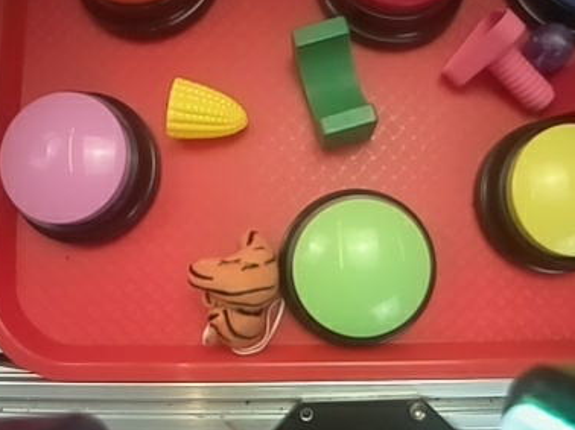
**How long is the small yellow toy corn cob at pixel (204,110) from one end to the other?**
0.040 meters.

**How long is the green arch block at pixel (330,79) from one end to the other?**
0.065 meters.

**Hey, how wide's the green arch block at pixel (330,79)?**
0.031 meters.

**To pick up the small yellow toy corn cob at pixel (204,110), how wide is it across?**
0.027 meters.

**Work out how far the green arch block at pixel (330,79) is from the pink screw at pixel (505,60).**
0.095 meters.

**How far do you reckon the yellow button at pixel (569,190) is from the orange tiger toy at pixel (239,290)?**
0.180 meters.

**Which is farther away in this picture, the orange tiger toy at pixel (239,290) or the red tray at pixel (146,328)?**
The red tray.

